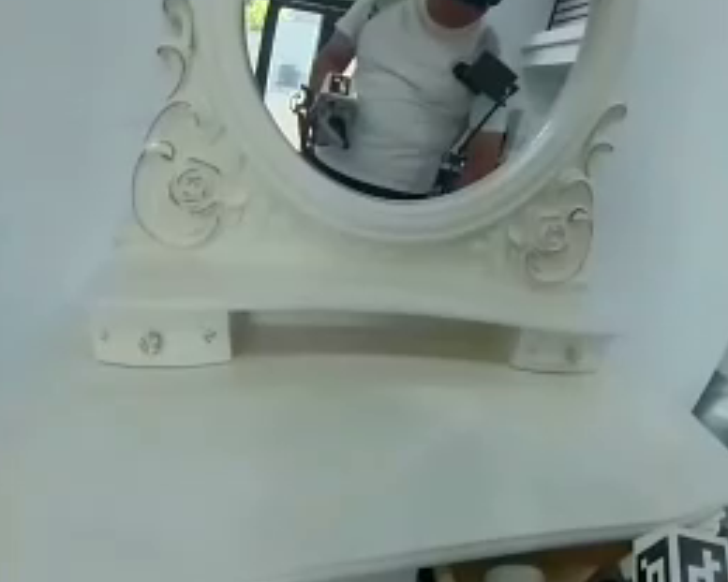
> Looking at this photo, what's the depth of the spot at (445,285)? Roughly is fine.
about 24 in
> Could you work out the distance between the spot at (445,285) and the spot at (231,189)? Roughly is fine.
about 12 in
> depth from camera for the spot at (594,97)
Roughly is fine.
about 22 in
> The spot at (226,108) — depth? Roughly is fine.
about 22 in
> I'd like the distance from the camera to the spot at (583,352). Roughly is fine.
about 23 in
